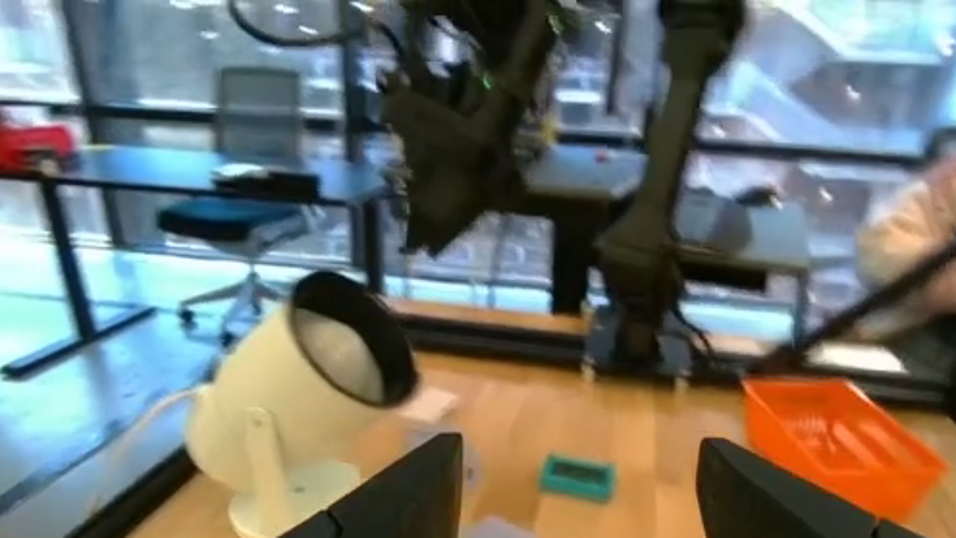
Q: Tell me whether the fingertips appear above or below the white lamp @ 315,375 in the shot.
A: below
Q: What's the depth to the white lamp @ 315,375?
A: 0.377 m
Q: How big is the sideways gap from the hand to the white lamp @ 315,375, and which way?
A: left: 0.135 m
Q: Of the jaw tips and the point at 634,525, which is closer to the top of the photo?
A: the jaw tips
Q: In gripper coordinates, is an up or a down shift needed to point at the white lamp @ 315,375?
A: down
